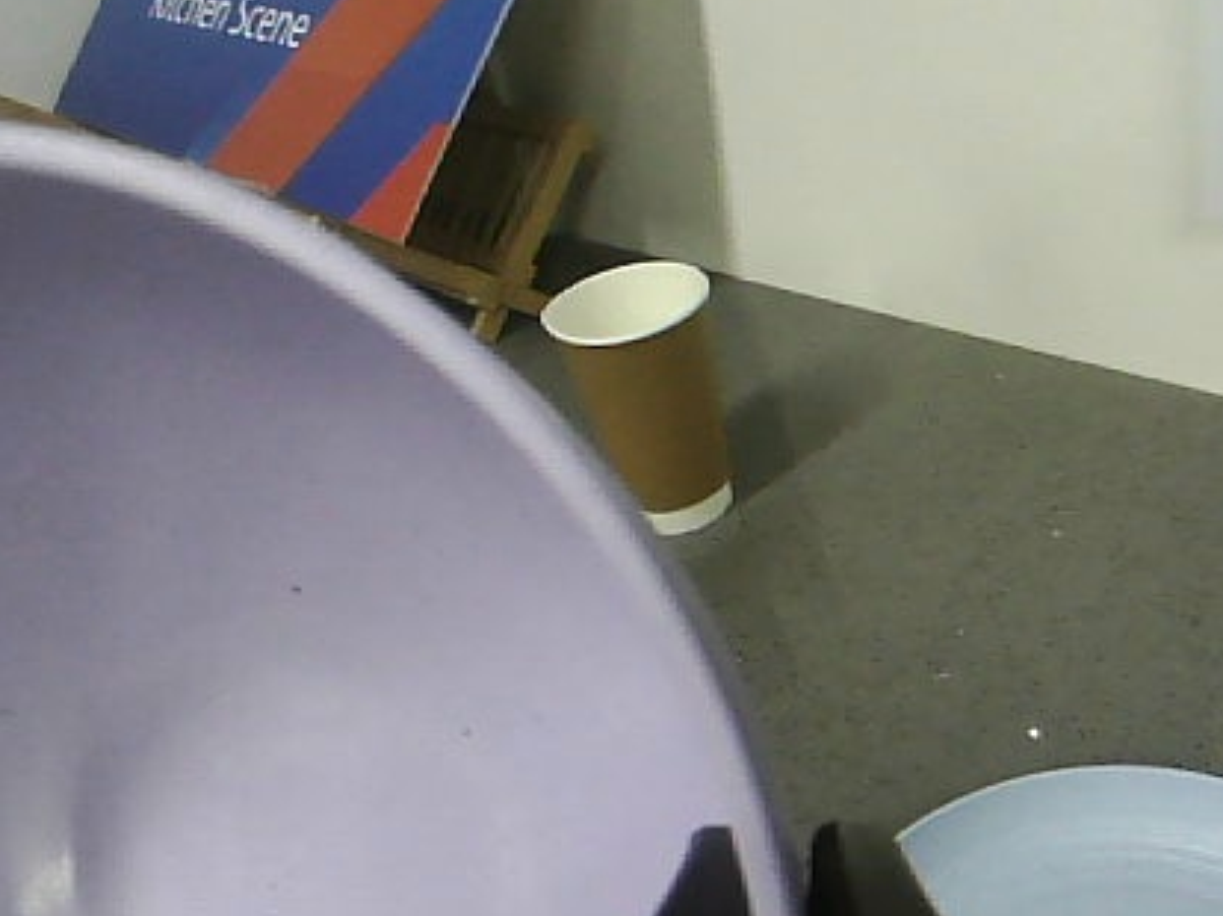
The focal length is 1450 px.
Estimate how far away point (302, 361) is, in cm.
12.9
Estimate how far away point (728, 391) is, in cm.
92.9
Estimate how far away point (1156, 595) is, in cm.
69.3
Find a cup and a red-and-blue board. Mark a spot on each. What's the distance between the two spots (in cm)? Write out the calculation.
Cup: pixel (630, 326), depth ≈ 79.7 cm
Red-and-blue board: pixel (282, 45), depth ≈ 97.4 cm
Difference in the image plane ≈ 33.7 cm
Depth difference = 97.4 − 79.7 = 17.7 cm
Distance = √(difference in the image plane² + depth difference²) = √(33.7² + 17.7²) = 38.1 cm
